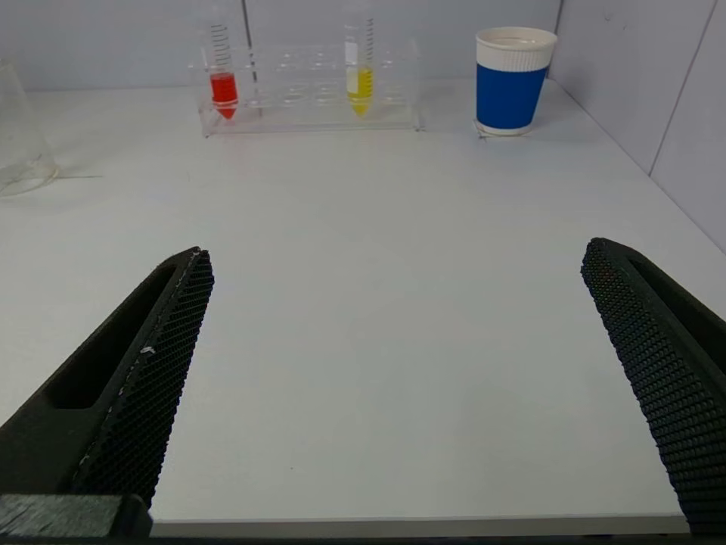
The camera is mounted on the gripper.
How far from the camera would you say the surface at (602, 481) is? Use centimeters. 21.8 cm
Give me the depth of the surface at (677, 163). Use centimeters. 40.2 cm
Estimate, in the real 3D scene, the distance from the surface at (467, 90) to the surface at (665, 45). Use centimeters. 25.3 cm
